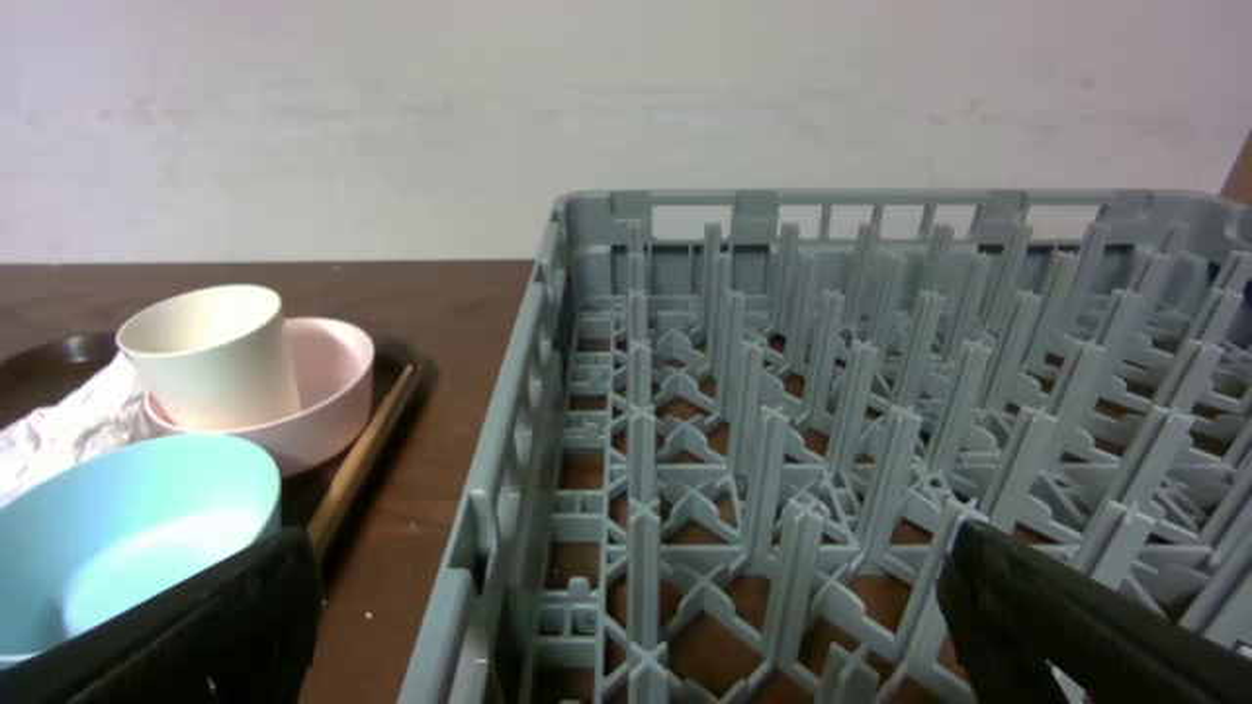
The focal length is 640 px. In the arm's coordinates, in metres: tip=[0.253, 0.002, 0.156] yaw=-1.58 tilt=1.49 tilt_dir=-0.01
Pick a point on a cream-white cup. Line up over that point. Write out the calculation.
Cream-white cup: at (227, 394)
Spot straight below the gripper: below the image
Gap right in the image: about -0.201 m
Gap up in the image: about 0.197 m
Image right, in the arm's axes = (cos(yaw), sin(yaw)) = (cos(-1.58), sin(-1.58)) = (-0.009, -1.000)
Image up, in the arm's axes = (-sin(yaw), cos(yaw)) = (1.000, -0.009)
Move = gap right * image right + gap up * image up = -0.201 * (-0.009, -1.000) + 0.197 * (1.000, -0.009) = (0.199, 0.199) m
Goal = tip + move = (0.253, 0.002) + (0.199, 0.199) = (0.452, 0.201) m
Length of the move = sqrt(0.199^2 + 0.199^2) = 0.281 m
Already lined up (within 0.02 m)? 0.281 >= 0.02, so no
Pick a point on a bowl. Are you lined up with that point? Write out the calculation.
Bowl: at (145, 515)
Spot straight below the gripper: below the image
Gap right in the image: about -0.231 m
Gap up in the image: about 0.155 m
Image right, in the arm's axes = (cos(yaw), sin(yaw)) = (cos(-1.58), sin(-1.58)) = (-0.009, -1.000)
Image up, in the arm's axes = (-sin(yaw), cos(yaw)) = (1.000, -0.009)
Move = gap right * image right + gap up * image up = -0.231 * (-0.009, -1.000) + 0.155 * (1.000, -0.009) = (0.157, 0.230) m
Goal = tip + move = (0.253, 0.002) + (0.157, 0.230) = (0.410, 0.232) m
Length of the move = sqrt(0.157^2 + 0.230^2) = 0.278 m
Lined up (within 0.02 m)? 0.278 >= 0.02, so no
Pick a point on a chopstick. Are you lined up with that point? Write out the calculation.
Chopstick: at (345, 485)
Spot straight below the gripper: below the image
Gap right in the image: about -0.147 m
Gap up in the image: about 0.181 m
Image right, in the arm's axes = (cos(yaw), sin(yaw)) = (cos(-1.58), sin(-1.58)) = (-0.009, -1.000)
Image up, in the arm's axes = (-sin(yaw), cos(yaw)) = (1.000, -0.009)
Move = gap right * image right + gap up * image up = -0.147 * (-0.009, -1.000) + 0.181 * (1.000, -0.009) = (0.182, 0.145) m
Goal = tip + move = (0.253, 0.002) + (0.182, 0.145) = (0.435, 0.147) m
Length of the move = sqrt(0.182^2 + 0.145^2) = 0.233 m
Lined up (within 0.02 m)? 0.233 >= 0.02, so no
